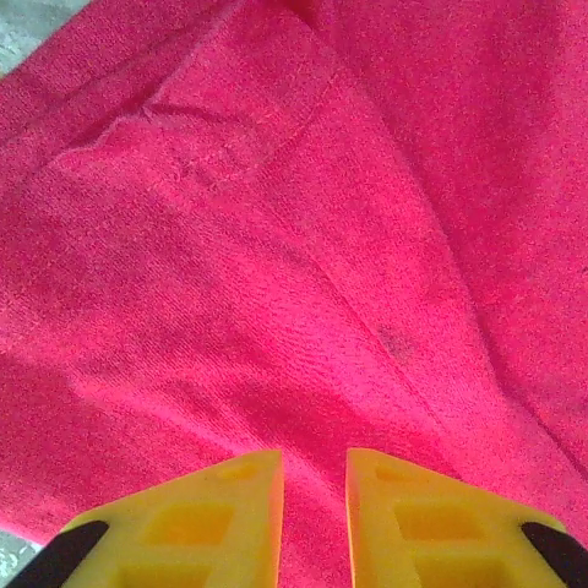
Prompt: Is the separation between the red cloth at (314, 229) and the tool tip below 0.02 m?
Response: No.

